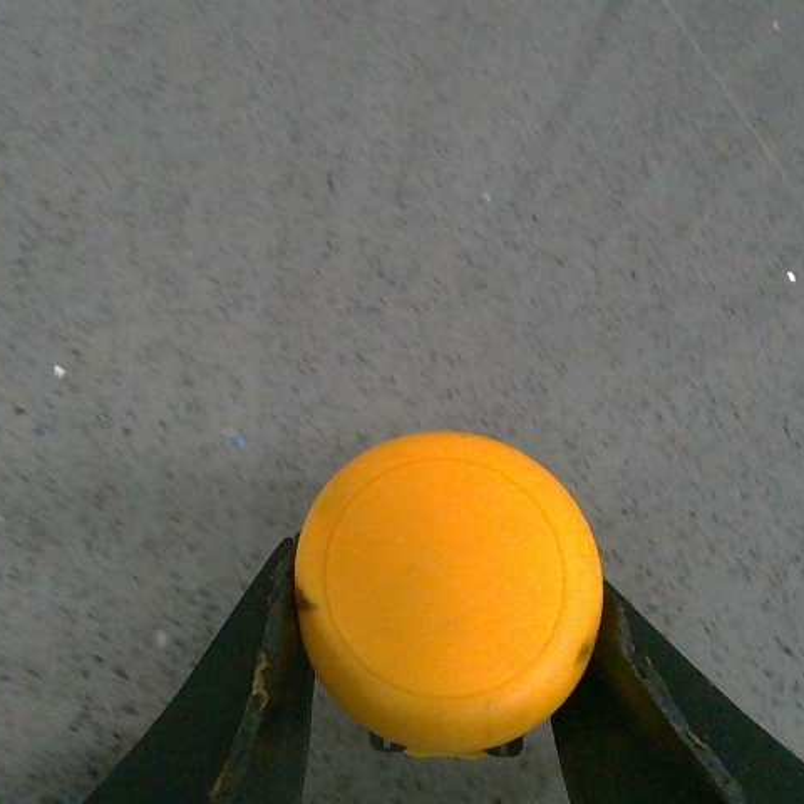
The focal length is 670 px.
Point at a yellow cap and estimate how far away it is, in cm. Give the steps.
Location: (448, 577)
Endpoints: (431, 432), (468, 753)
Size in pixels = sqrt((468 - 431)^2 + (753 - 432)^2) = 323 px
Real size: about 3.8 cm
Distance from the camera = focal length * real size / size in pixels = 670 * 3.8 / 323 = 7.9 cm
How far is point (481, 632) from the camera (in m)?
0.075
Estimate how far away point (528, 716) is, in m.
0.073
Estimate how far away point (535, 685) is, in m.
0.073
